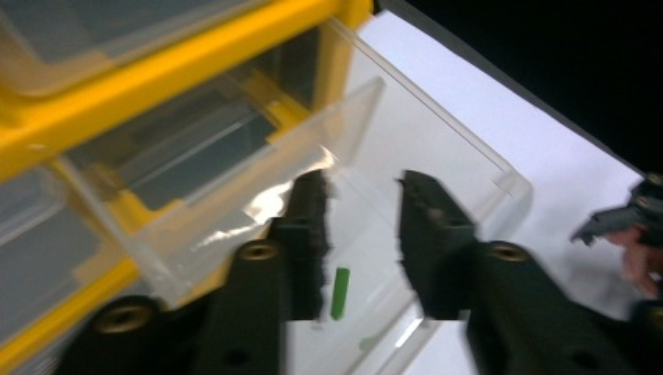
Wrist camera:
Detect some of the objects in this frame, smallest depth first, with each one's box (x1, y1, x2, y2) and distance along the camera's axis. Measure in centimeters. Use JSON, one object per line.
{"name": "clear plastic drawer", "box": [0, 0, 267, 94], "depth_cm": 8.5}
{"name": "yellow drawer cabinet", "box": [0, 0, 372, 373], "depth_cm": 12.3}
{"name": "clear plastic drawer", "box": [0, 167, 125, 344], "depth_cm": 12.9}

